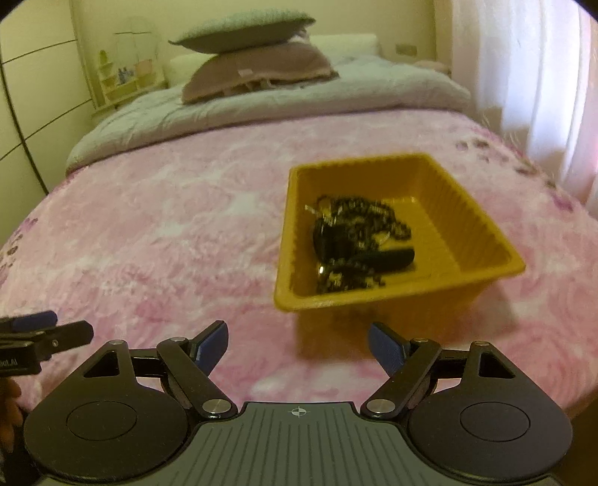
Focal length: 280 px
How far from the camera would you say the folded grey quilt near (299,97) is? I need it in cm. approximately 71.2 centimeters
How far from the camera would you say the spot at pixel (381,37) is? I need it in cm. approximately 151.1 centimeters
How far from the camera would you say the spot at pixel (101,314) is? I need it in cm. approximately 27.7 centimeters
How far from the camera would you say the yellow plastic tray near (474,224) is? I need it in cm. approximately 24.3 centimeters
How far from the camera would you say the spot at pixel (152,55) is? I need it in cm. approximately 150.9 centimeters
How far from the camera would you say the spot at pixel (321,182) is? I need it in cm. approximately 39.3 centimeters
Compute the depth of the spot at pixel (437,67) in camera coordinates. I need it in cm. approximately 134.5 centimeters
